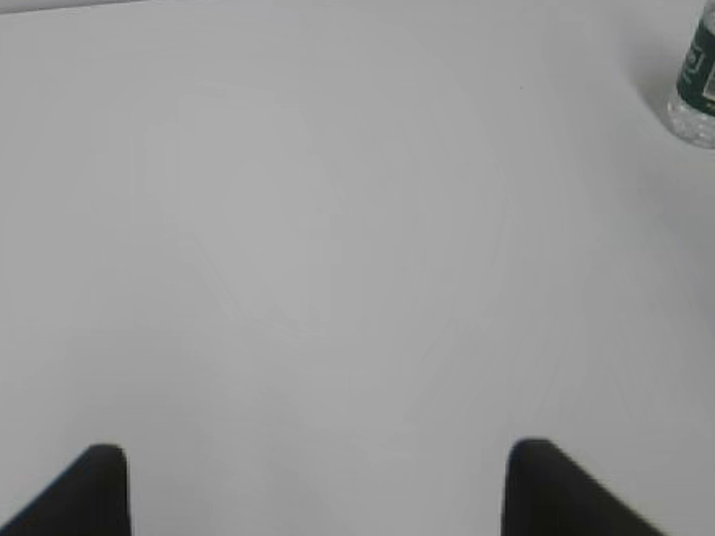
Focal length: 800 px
[request] What distance is the spot at pixel (567, 143) from the camera at?
[reply] 0.555 metres
[request] Tell me the distance from the viewpoint to the spot at pixel (564, 301).
[reply] 0.457 metres
[request] The spot at pixel (90, 517) and the spot at pixel (649, 413): which of them is farther from the lens?
[reply] the spot at pixel (649, 413)
[request] What's the length of the vector from the spot at pixel (567, 143) to the spot at pixel (649, 413)?
[reply] 0.214 metres
[request] Depth estimate for the spot at pixel (566, 108), please.
[reply] 0.582 metres
[request] What's the depth of the spot at pixel (8, 83) in this frame?
[reply] 0.603 metres
[request] How far into the scene is the spot at pixel (355, 156), counting from the camera?
[reply] 0.544 metres
[request] need distance the spot at pixel (566, 108) to the spot at pixel (90, 517)
[reply] 0.538 metres
